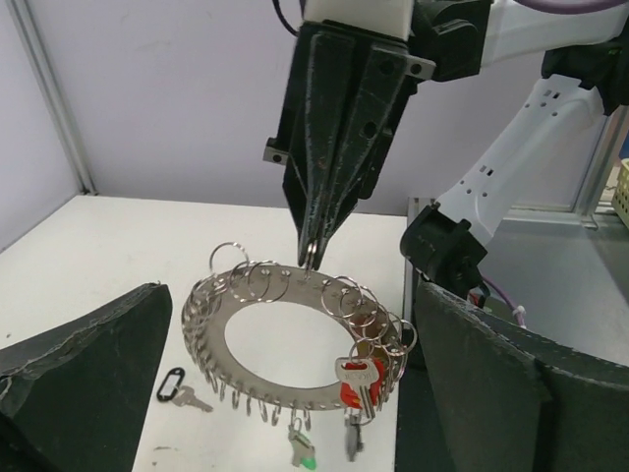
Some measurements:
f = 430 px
<question>With a tolerance of 50 millimetres, is the gripper pointed at the red tag at (348, 395)? Reply YES or NO.</question>
<answer>NO</answer>
<question>Relative to the hand, does the key at (186, 398) fall on the left or right?</question>
<answer>Left</answer>
<question>What's the approach-axis offset to the key at (186, 398) from the fingertips (millimetres)? A rough figure will do. Write numbers in words.</question>
<answer>Eighty-seven millimetres</answer>
